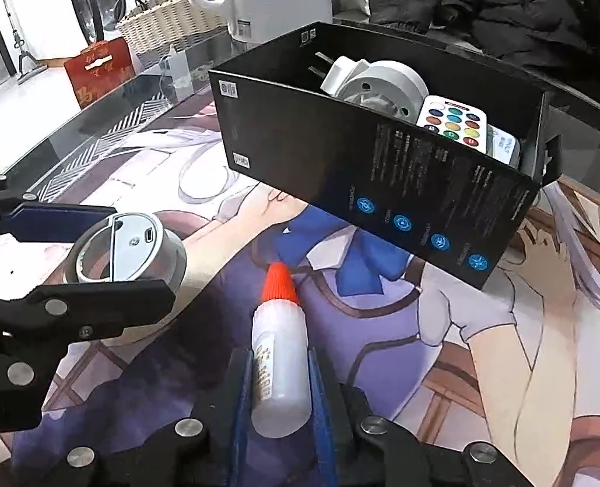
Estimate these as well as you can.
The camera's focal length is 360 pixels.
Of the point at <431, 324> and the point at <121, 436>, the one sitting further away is the point at <431, 324>.
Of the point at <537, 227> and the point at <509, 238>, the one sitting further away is the point at <537, 227>.
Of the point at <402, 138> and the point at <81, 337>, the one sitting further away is the point at <402, 138>.
